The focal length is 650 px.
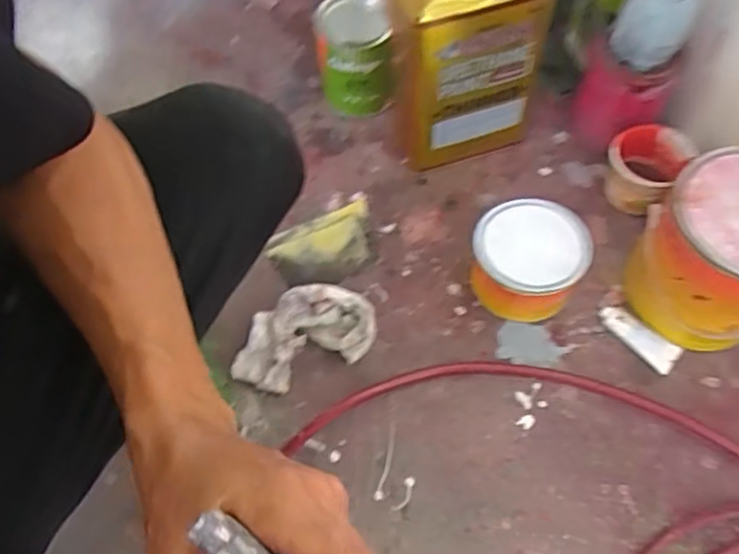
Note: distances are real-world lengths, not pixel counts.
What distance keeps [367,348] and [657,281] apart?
0.319 m

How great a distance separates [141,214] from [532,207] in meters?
0.492

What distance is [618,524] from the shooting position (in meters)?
0.644

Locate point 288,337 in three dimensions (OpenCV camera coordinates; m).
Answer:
(-0.092, 0.069, 0.733)

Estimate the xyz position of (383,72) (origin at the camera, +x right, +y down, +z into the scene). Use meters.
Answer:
(0.018, -0.268, 0.848)

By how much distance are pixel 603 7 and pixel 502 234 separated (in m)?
0.342

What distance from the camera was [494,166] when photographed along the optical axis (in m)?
0.864

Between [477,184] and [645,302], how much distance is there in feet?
0.860

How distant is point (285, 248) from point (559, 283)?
0.341 m

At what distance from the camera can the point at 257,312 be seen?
763 millimetres

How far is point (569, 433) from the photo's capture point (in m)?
0.692

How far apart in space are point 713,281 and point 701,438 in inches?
6.89

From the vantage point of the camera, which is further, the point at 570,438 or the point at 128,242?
the point at 570,438

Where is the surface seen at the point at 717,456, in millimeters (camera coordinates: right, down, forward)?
(361, 186, 669)

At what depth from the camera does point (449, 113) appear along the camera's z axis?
2.560 ft

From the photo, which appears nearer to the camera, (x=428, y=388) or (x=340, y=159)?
(x=428, y=388)

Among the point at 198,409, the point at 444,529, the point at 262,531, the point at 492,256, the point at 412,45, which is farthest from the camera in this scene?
the point at 412,45

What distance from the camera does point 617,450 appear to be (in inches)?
26.69

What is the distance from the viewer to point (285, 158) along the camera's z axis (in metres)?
0.433

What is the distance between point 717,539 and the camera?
2.072 ft

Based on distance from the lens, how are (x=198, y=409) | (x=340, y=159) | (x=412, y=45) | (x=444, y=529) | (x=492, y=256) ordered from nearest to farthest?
(x=198, y=409), (x=444, y=529), (x=492, y=256), (x=412, y=45), (x=340, y=159)

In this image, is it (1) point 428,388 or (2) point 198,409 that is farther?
(1) point 428,388

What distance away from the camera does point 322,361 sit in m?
0.745
